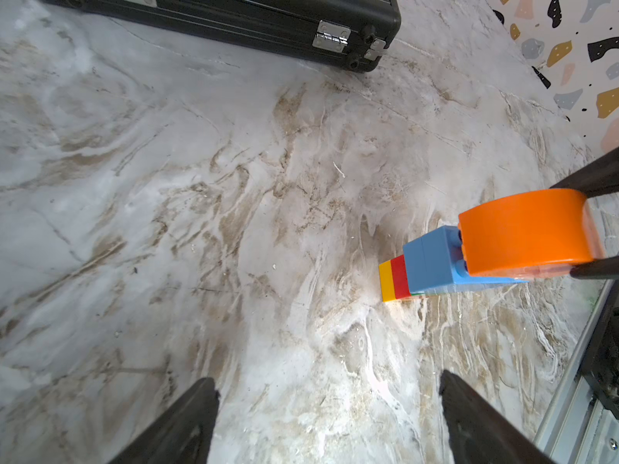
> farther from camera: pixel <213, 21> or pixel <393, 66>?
Pixel <393, 66>.
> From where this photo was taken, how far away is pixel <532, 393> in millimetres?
244 mm.
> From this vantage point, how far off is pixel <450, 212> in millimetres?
283 mm.
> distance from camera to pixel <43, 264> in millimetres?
167 mm.
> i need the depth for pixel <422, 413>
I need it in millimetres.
205 mm.
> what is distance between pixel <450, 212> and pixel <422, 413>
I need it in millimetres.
191 mm.
